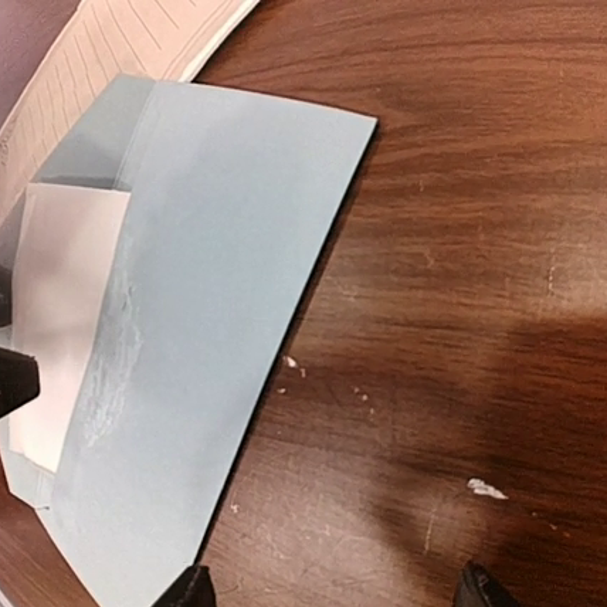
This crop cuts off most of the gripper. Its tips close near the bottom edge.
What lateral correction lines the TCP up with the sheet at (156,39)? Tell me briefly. 7.7 centimeters left, roughly.
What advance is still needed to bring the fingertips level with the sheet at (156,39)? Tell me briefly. Roughly 15.2 centimeters.
